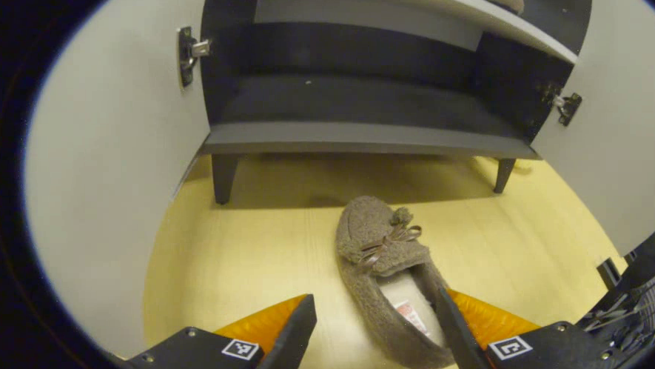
Input: Tell me how far into the scene the dark bottom shelf located at (x=362, y=104) sits, measured from the camera. Answer in a sentence.
Output: The depth is 29.0 centimetres.
Input: depth of point (x=539, y=219)
Tell me briefly.
Output: Maybe 29.8 centimetres.
Input: Is it more than 20 centimetres from the camera to point (x=414, y=133)? Write 1 for yes and 0 for no.
Output: 1
Input: point (x=382, y=228) further than 11 centimetres from cam
Write 1 for yes and 0 for no.
Output: 1
Input: From the camera's point of view, is point (x=265, y=66) or point (x=476, y=246) farther away? Answer in a sentence.
Output: Point (x=265, y=66) is further away.
Input: ok so point (x=370, y=261) and point (x=410, y=64), which one is further away from the camera in this shot
Answer in a sentence.
Output: Point (x=410, y=64) lies farther out.
